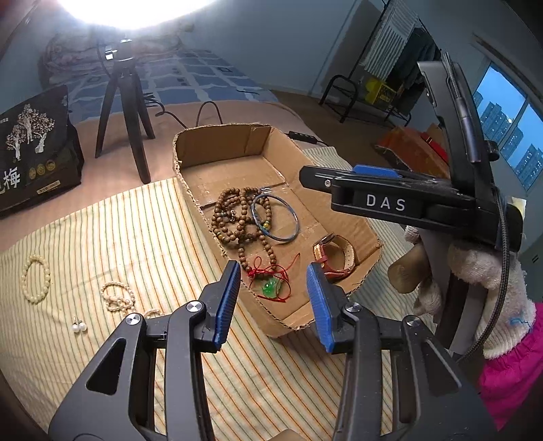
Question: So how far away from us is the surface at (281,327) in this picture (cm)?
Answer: roughly 14.3 cm

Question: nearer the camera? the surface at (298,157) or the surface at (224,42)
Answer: the surface at (298,157)

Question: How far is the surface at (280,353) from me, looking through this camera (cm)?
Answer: roughly 17.6 cm

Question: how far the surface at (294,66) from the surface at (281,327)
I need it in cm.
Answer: roughly 200.5 cm

